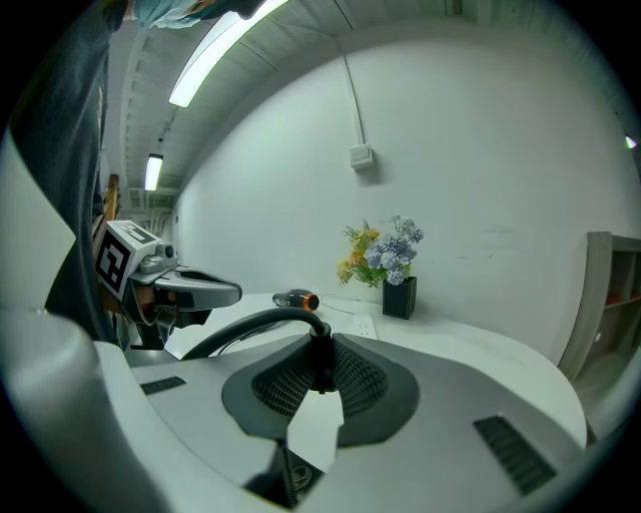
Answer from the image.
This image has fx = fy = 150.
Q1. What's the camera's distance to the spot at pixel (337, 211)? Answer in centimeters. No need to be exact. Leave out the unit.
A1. 65

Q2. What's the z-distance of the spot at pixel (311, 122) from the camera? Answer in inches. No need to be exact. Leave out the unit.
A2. 26

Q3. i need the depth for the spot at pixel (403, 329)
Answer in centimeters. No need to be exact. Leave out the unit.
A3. 38

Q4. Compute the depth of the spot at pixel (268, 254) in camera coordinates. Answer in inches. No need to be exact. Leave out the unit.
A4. 35

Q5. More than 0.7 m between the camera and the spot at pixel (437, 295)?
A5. No.

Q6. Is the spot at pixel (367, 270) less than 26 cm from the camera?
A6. No.

